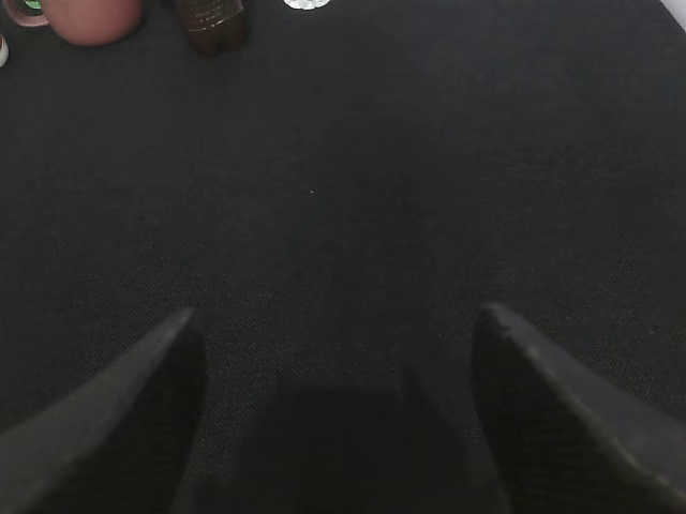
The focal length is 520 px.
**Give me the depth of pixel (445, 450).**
23.1cm.

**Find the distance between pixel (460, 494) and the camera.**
22.1cm.

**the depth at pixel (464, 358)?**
25.4cm.

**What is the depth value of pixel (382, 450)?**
23.4cm.

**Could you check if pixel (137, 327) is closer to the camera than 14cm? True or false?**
False.

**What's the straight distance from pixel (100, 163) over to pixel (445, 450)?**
27.7cm.

